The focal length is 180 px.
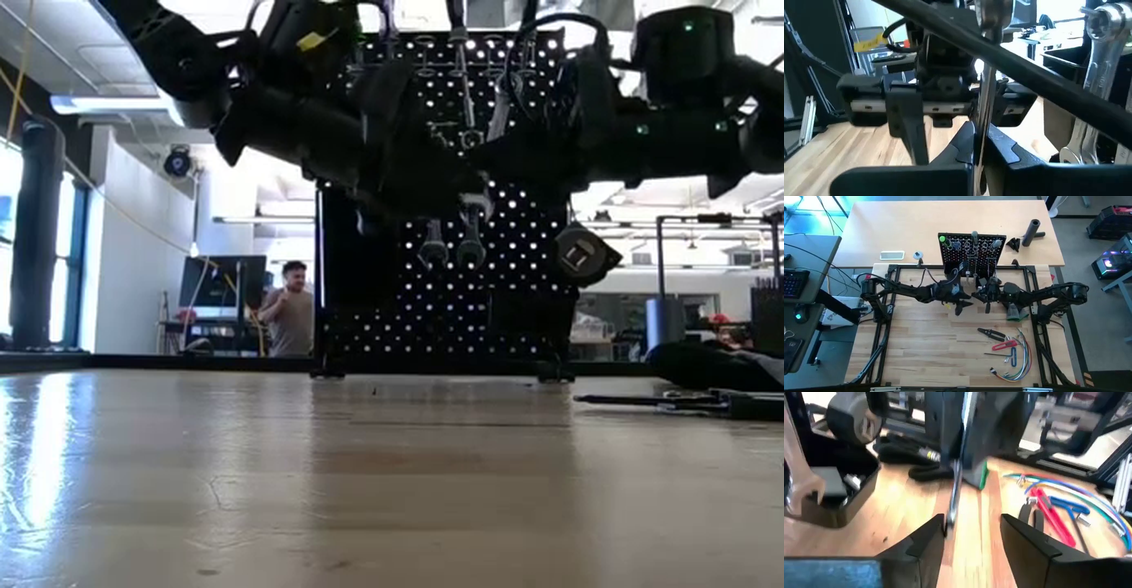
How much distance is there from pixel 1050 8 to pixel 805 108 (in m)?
2.538

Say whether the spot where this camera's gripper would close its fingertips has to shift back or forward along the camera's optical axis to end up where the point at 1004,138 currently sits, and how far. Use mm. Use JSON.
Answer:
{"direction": "back", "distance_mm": 29}

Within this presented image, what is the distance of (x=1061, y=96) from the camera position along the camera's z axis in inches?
2.03

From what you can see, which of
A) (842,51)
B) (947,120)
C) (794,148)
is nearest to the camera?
(947,120)

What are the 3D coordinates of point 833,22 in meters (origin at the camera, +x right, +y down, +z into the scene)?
(-1.608, -0.953, 2.196)

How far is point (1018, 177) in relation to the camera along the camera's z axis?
0.161ft

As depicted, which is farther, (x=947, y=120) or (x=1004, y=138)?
(x=947, y=120)

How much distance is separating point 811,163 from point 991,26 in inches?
21.29

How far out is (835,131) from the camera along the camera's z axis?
0.549 meters

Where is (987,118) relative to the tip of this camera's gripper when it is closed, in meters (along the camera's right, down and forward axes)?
(0.002, -0.009, -0.027)

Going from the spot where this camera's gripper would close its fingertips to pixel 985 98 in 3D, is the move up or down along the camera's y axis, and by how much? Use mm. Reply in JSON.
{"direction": "up", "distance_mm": 18}

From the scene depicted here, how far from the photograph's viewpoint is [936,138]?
0.452 meters

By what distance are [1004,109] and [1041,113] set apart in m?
0.373

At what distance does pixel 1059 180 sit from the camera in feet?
0.118

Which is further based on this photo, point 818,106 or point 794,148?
point 818,106

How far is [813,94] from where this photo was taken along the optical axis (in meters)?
0.552

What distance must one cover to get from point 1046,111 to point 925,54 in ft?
0.645

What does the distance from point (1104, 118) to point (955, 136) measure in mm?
56

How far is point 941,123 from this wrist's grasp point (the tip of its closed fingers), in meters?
0.078

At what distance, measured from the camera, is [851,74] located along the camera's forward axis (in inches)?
5.98

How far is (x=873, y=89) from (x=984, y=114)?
107 mm

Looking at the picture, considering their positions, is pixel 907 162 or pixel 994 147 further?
pixel 907 162

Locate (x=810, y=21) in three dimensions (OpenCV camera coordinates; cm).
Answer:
(-174.8, -90.1, 203.6)

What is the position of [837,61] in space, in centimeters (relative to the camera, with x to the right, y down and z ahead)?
(-161.2, -48.6, 228.2)

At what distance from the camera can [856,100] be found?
147mm

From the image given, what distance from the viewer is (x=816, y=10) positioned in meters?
2.060

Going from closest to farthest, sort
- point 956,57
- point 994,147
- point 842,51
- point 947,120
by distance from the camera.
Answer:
point 994,147, point 956,57, point 947,120, point 842,51
